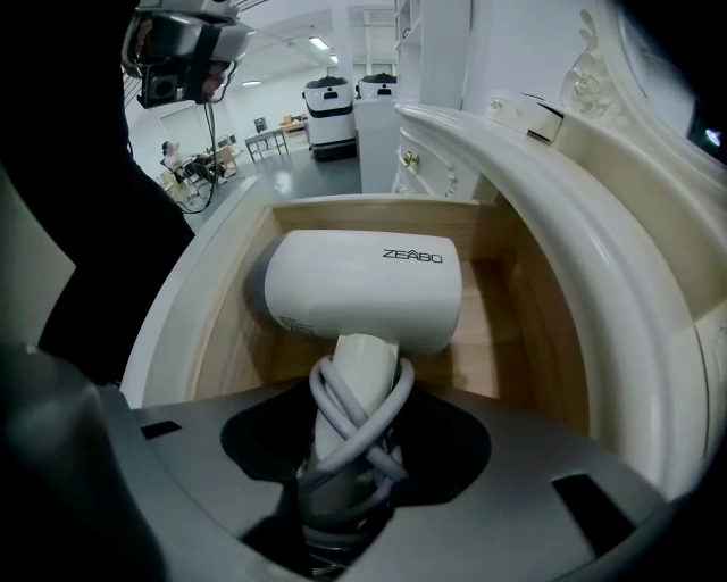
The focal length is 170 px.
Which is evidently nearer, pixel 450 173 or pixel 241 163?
pixel 450 173

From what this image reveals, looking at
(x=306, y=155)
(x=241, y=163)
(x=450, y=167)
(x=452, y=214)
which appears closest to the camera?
(x=452, y=214)

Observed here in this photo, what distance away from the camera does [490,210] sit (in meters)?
0.135

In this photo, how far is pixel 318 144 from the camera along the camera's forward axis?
1585 millimetres

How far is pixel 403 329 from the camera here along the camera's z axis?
0.298 ft

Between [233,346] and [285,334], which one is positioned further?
[285,334]

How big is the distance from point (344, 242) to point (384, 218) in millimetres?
74

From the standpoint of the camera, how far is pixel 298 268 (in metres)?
0.094

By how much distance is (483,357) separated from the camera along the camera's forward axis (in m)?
0.142

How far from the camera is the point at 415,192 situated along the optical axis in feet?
1.042

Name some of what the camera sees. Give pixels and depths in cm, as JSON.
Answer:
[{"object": "hair dryer", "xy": [364, 290], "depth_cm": 8.9}]

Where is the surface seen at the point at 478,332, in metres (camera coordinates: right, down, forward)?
(0.121, 0.043, 0.155)

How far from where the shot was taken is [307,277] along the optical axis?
0.092 metres

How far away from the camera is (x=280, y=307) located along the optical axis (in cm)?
9.6

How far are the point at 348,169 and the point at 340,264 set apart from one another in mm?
1909

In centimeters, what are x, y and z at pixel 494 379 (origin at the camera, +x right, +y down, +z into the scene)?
(12.8, 8.5, 13.0)

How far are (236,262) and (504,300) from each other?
265 mm

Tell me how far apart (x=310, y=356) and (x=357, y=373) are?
0.269 feet
